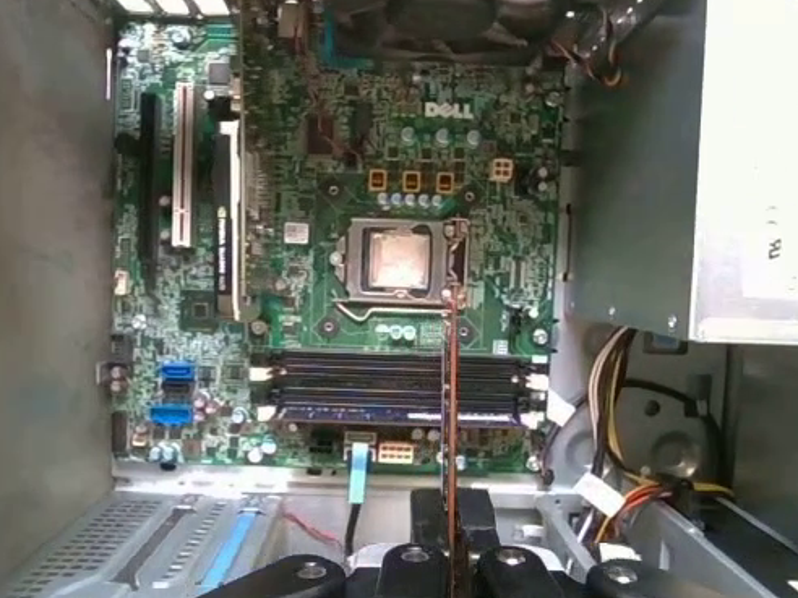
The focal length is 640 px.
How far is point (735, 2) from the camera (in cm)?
21.1
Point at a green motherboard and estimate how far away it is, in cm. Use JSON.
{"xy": [365, 162], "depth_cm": 35.3}
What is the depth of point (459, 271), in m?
0.354
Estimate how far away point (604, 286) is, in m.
0.307
